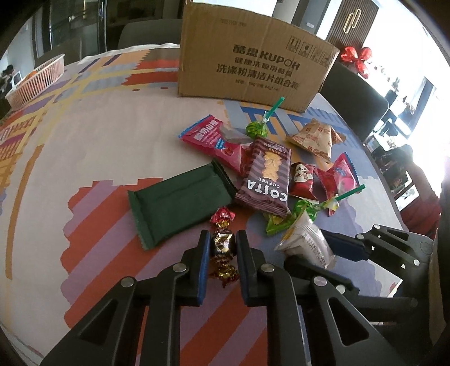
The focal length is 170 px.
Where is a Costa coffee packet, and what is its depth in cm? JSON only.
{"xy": [263, 191], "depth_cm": 14.3}
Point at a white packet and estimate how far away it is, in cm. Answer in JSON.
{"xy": [303, 239], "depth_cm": 10.6}
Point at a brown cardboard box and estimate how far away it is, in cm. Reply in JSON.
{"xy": [238, 53], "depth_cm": 17.4}
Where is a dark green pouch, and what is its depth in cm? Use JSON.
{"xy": [168, 207], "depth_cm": 13.1}
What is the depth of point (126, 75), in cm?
26.0
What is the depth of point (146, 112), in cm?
20.0
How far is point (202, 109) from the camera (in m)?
0.22
